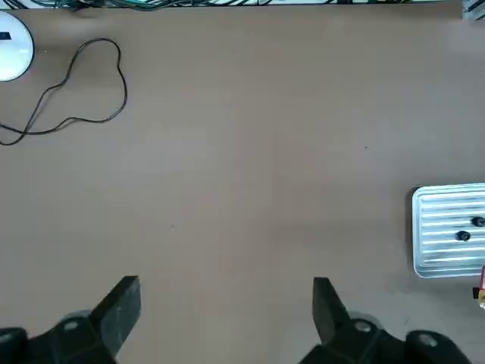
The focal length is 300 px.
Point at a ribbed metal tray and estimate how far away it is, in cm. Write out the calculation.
Position in the image: (445, 210)
Edge pixels: (448, 185), (448, 276)
Size in pixels = 276 - 185 = 91 px
True size ≈ 19.8 cm
Distance = focal length * true size / size in pixels = 300 * 19.8 / 91 = 65.3 cm
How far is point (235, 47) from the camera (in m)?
0.622
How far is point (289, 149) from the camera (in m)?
0.633
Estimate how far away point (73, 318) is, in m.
0.100
